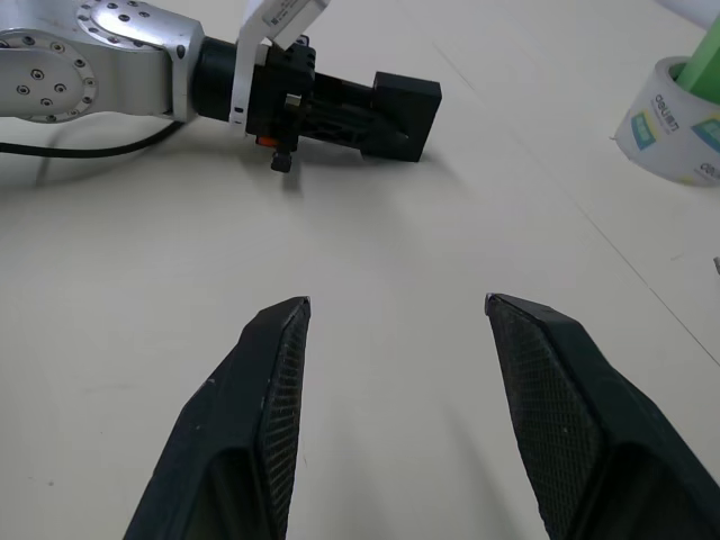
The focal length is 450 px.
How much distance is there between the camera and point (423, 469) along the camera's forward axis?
17.8 cm

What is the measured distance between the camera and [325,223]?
281 mm

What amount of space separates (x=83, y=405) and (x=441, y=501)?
0.514ft

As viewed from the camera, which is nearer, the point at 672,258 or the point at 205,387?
the point at 205,387

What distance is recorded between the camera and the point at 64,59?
0.236m

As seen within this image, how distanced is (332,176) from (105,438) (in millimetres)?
206

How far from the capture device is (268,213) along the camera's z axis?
28.1 cm

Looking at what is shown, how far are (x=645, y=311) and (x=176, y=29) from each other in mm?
324

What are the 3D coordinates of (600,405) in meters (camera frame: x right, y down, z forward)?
(0.034, 0.019, 0.062)

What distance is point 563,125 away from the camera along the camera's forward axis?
0.405m

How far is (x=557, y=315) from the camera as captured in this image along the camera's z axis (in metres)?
0.081

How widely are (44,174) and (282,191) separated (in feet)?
0.502

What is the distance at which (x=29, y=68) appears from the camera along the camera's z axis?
0.234m

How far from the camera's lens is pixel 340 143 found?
303 millimetres

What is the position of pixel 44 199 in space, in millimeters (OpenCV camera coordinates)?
(-191, -43, 271)

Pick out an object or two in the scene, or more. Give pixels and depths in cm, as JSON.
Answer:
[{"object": "box", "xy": [394, 114], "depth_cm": 29.6}]

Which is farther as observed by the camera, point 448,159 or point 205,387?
point 448,159

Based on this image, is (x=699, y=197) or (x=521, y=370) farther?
(x=699, y=197)
